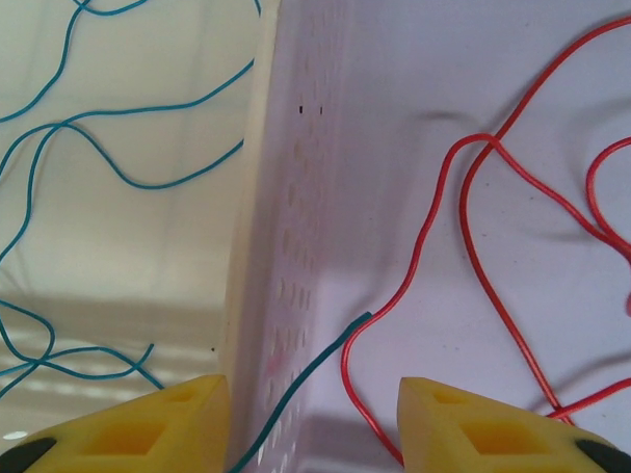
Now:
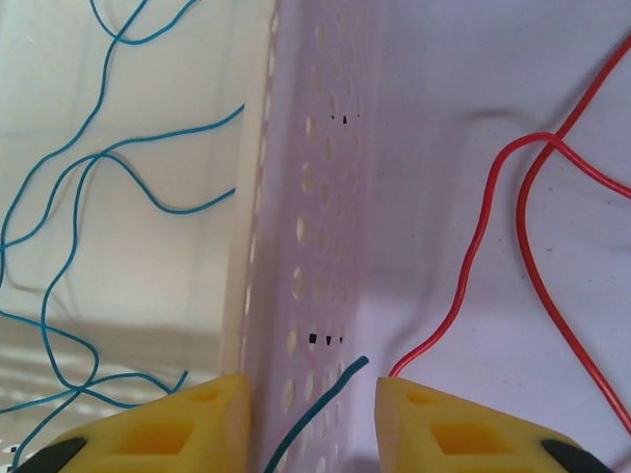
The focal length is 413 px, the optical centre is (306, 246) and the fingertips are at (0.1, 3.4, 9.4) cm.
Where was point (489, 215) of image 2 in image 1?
[439, 203]
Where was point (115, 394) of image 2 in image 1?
[76, 367]
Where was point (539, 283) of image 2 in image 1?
[476, 263]
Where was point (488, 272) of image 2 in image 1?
[434, 253]
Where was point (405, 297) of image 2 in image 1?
[362, 272]
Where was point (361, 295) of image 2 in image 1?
[323, 269]
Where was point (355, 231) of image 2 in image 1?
[321, 211]
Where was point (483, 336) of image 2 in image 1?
[428, 307]
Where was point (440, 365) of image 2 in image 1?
[392, 332]
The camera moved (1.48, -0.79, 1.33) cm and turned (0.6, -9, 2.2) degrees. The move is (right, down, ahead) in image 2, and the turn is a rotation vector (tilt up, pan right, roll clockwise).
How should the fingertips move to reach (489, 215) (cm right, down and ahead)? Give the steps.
In image 1: (439, 203)
Lens distortion: small
Without the rotation = (439, 203) rotated by (-0.6, 9, -2.2) degrees = (513, 198)
Disparity in x = 513 − 489 = 24 px
Pixels from centre = 513 − 306 = 207 px
Depth = (focal length × move right − pixels from centre × move ahead) ÷ disparity = (413 × 1.48 − 207 × 1.33) ÷ 24 = (611.24 − 275.31) ÷ 24 = 335.93 ÷ 24 = 14.0 cm
Right of the camera = (x − centre x) × depth ÷ focal length = (489 − 306) × 14.0 ÷ 413 = 6.2 cm
Down from the camera = (y − centre y) × depth ÷ focal length = (215 − 246) × 14.0 ÷ 413 = -1.1 cm
Offset = (right, down, depth) − fingertips = (6.2, -1.1, 14.0) − (0.1, 3.4, 9.4) = (6.1, -4.5, 4.6) cm
Between the fingers? no
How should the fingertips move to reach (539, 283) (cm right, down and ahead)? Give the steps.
In image 1: (476, 263)
Lens distortion: small
Without the rotation = (476, 263) rotated by (-0.6, 9, -2.2) degrees = (559, 261)
Disparity in y = 261 − 283 = -22 px
Pixels from centre = 261 − 246 = 15 px
Depth = (focal length × move down − pixels from centre × move ahead) ÷ disparity = (413 × (-0.79) − 15 × 1.33) ÷ (-22) = (-326.27 − 19.95) ÷ (-22) = -346.22 ÷ (-22) = 15.7 cm
Right of the camera = (x − centre x) × depth ÷ focal length = (539 − 306) × 15.7 ÷ 413 = 8.9 cm
Down from the camera = (y − centre y) × depth ÷ focal length = (283 − 246) × 15.7 ÷ 413 = 1.4 cm
Offset = (right, down, depth) − fingertips = (8.9, 1.4, 15.7) − (0.1, 3.4, 9.4) = (8.8, -2.0, 6.3) cm
Between the fingers? no
